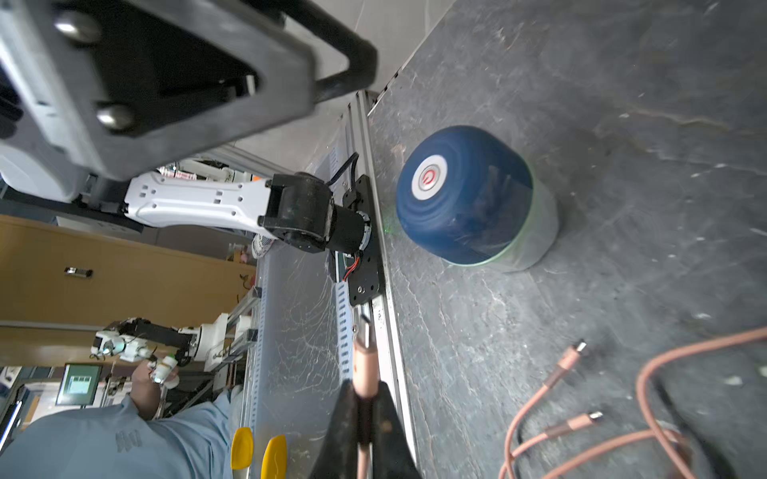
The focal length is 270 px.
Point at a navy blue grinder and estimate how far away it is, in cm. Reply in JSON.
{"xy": [460, 199], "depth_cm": 16.1}
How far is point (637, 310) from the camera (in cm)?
16.8
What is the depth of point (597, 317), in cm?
18.2
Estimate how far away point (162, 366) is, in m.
0.783
